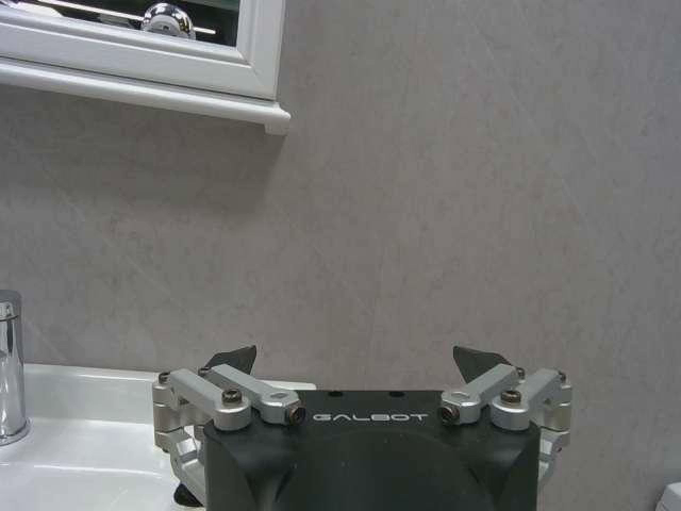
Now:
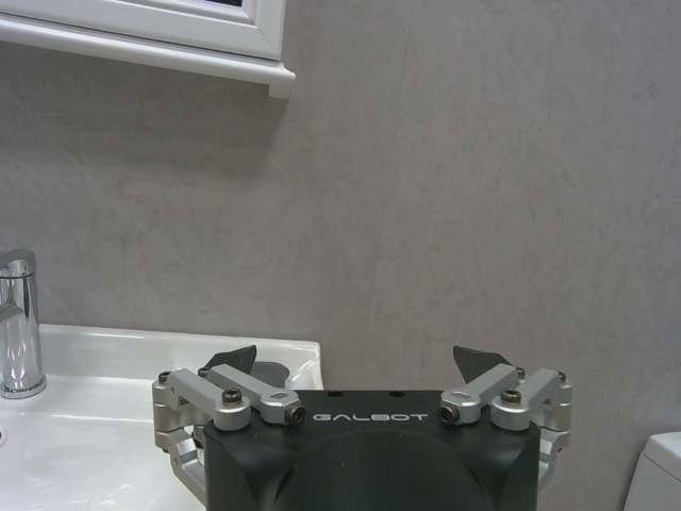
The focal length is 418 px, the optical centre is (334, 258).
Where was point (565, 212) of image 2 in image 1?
[573, 249]
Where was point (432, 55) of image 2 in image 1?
[434, 91]
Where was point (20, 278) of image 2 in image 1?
[4, 321]
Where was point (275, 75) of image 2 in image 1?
[269, 114]
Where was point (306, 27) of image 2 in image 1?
[305, 63]
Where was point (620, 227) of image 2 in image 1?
[631, 264]
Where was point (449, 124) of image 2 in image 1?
[451, 159]
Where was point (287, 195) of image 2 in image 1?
[284, 232]
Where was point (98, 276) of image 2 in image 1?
[88, 314]
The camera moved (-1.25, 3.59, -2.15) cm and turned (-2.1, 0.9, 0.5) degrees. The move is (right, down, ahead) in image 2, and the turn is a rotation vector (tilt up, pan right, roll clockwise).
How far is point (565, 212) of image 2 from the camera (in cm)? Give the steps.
In image 1: (573, 249)
Lens distortion: small
With the camera's turn undone = (573, 249) rotated by (2.1, -0.9, -0.5) degrees = (565, 232)
Shift in y = 232 - 212 = 20 px
Pixels from centre = 232 - 258 = -26 px
Depth = (focal length * move down - pixels from centre * move ahead) / shift = (418 * 3.59 - (-26) * (-2.15)) / 20 = (1500.62 - 55.9) / 20 = 1444.72 / 20 = 72.2 cm
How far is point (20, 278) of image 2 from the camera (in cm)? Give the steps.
In image 1: (4, 321)
Lens distortion: small
With the camera's turn undone = (4, 321) rotated by (2.1, -0.9, -0.5) degrees = (-5, 309)
Shift in y = 309 - 278 = 31 px
Pixels from centre = 309 - 258 = 51 px
Depth = (focal length * move down - pixels from centre * move ahead) / shift = (418 * 3.59 - 51 * (-2.15)) / 31 = (1500.62 - (-109.65)) / 31 = 1610.27 / 31 = 51.9 cm
